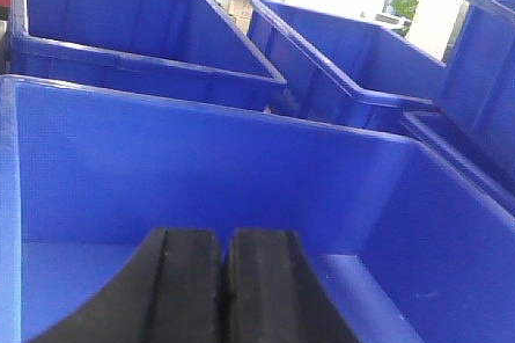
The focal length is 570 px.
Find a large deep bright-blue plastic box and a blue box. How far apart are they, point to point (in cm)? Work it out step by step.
Large deep bright-blue plastic box: at (321, 58), depth ≈ 81.9 cm
Blue box: at (94, 23), depth ≈ 107.1 cm
Difference across the image ≈ 39.0 cm
Depth difference = 107.1 − 81.9 = 25.2 cm
Straight-line distance = √(difference across the image² + depth difference²) = √(39.0² + 25.2²) = 46.4 cm
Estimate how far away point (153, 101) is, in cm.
54.2
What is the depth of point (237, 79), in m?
0.698
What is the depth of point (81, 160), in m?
0.539
